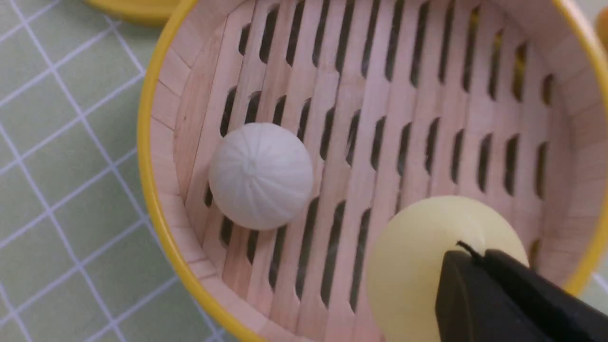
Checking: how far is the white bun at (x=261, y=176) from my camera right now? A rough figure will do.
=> Roughly 0.19 m from the viewpoint.
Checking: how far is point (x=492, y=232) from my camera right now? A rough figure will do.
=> Roughly 0.12 m from the viewpoint.
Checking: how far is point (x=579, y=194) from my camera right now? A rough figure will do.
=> Roughly 0.20 m from the viewpoint.
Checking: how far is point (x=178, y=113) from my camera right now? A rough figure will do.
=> Roughly 0.22 m from the viewpoint.
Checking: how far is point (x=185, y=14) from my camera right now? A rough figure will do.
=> Roughly 0.21 m from the viewpoint.
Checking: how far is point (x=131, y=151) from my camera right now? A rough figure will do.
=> Roughly 0.27 m from the viewpoint.
